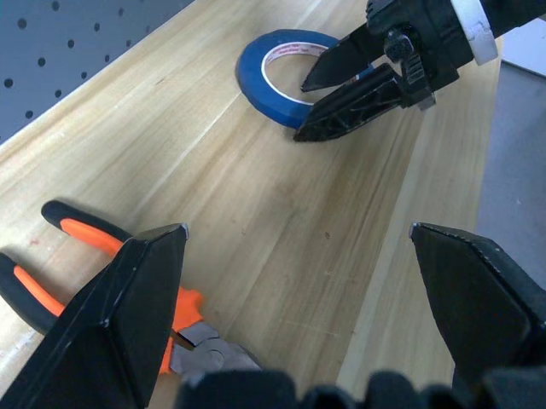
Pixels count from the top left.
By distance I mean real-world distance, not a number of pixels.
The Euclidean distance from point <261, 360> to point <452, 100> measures twenty-seven centimetres.
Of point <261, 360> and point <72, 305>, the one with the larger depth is point <261, 360>.
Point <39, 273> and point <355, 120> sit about nineteen centimetres from each other.
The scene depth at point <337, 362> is seventeen centimetres.
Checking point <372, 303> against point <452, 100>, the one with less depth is point <372, 303>.
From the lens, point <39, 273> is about seventeen centimetres away.
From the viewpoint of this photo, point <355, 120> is twenty-one centimetres away.
